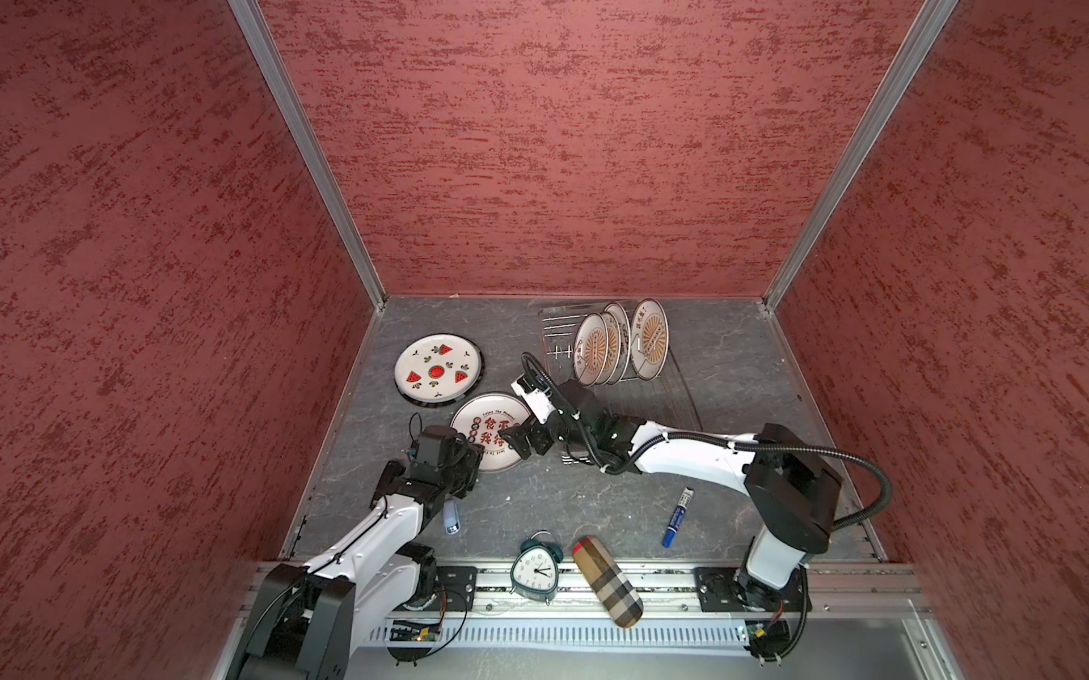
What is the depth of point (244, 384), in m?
0.737
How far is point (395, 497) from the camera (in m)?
0.611
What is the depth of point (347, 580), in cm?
43.5
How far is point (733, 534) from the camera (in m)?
0.826
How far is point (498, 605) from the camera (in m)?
0.738
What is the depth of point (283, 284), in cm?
84.7
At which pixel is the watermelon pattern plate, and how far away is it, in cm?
(436, 368), 104.2 cm
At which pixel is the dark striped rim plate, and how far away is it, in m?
(436, 369), 1.041 m
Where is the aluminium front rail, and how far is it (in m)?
(669, 591), 0.767 m
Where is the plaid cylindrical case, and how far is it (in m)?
(626, 608), 0.706 m
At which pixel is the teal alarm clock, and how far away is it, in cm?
(534, 569), 73.6 cm
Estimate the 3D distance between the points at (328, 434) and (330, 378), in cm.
13.7
